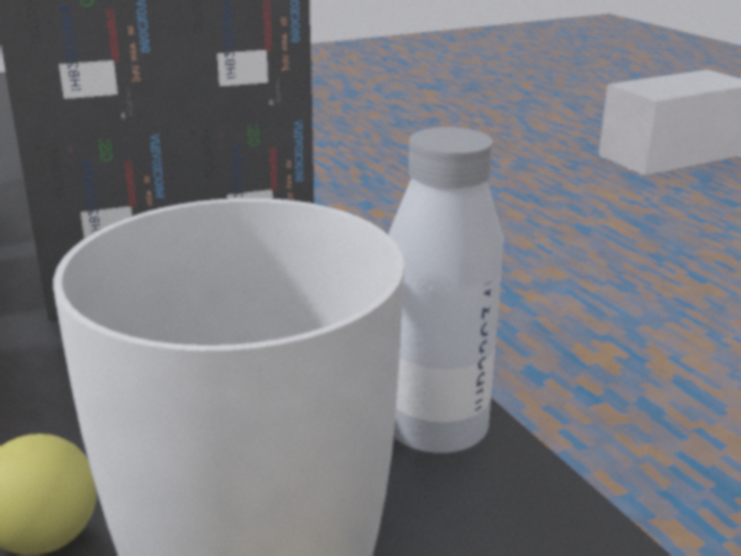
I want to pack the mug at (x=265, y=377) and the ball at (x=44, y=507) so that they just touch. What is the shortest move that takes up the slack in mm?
around 10 millimeters

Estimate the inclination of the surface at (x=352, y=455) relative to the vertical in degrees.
around 2°

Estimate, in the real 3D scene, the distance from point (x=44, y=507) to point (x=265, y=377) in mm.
around 115 millimeters

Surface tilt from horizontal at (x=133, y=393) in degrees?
around 89°

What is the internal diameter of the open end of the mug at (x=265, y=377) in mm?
around 95 millimeters

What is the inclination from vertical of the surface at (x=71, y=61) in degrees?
around 0°

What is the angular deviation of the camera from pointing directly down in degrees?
around 63°

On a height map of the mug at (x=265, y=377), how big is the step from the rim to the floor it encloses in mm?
around 109 millimeters

